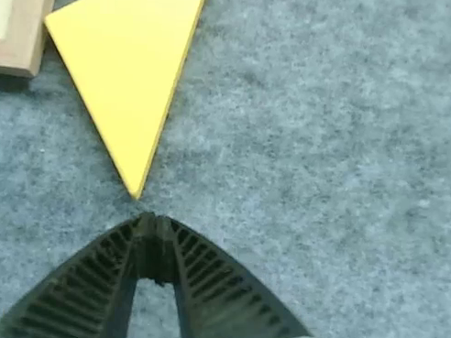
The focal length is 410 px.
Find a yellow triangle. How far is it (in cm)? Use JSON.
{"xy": [123, 38], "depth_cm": 13.5}
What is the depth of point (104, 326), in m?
0.081
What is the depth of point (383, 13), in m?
0.150
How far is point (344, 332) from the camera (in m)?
0.132
